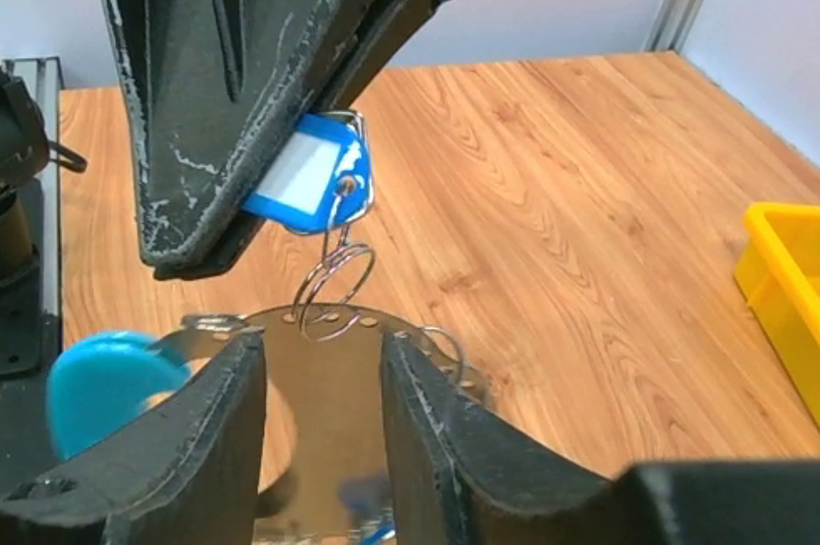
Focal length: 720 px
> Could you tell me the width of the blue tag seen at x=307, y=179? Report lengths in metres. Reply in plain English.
The blue tag seen at x=307, y=179 is approximately 0.02 m in width.
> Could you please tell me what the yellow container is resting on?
The yellow container is resting on the wooden tabletop.
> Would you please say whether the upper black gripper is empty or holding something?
The upper black gripper is holding a blue tag with a pale label.
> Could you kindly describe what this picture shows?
Black robot grippers work above a wood-grain table, one of them holding a blue tag with metal rings near a brownish plate with holes along its edge, with a turquoise object on the left and a yellow container on the right.
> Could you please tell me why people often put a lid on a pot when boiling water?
A lid keeps heat in, so the water boils faster.
